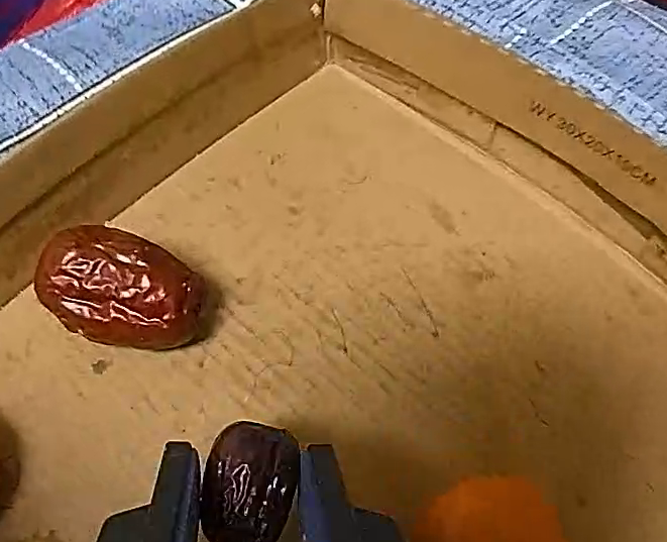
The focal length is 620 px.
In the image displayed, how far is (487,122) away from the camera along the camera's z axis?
7.38 inches

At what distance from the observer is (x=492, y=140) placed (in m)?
0.190

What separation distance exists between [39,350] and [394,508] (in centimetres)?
10.1

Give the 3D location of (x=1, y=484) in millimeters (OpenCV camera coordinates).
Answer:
(-81, 53, 131)

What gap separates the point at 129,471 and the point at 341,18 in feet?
0.511

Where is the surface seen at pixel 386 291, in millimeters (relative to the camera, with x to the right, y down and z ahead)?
(14, 5, 166)

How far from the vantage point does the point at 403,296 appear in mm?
166

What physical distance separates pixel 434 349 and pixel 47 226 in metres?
0.112

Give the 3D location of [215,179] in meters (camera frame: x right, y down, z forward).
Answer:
(-0.036, -0.028, 0.187)

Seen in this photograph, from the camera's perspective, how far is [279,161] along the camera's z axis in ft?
0.628

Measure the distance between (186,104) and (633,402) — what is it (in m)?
0.154

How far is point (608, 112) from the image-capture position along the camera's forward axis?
15.6cm

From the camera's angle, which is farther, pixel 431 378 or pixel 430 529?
pixel 431 378

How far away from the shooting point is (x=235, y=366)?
0.152 metres

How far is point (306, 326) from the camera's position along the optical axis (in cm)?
15.9

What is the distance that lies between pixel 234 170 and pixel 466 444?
0.106m

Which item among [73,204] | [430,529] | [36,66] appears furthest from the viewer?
[36,66]

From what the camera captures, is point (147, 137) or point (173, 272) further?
point (147, 137)

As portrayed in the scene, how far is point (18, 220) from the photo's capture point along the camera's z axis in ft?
0.504

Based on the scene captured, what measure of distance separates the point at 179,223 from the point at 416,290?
0.232 feet

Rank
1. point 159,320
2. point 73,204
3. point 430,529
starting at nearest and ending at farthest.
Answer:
point 430,529 → point 159,320 → point 73,204

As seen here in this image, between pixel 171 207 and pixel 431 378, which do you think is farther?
pixel 171 207

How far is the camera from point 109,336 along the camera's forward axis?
14.5 centimetres
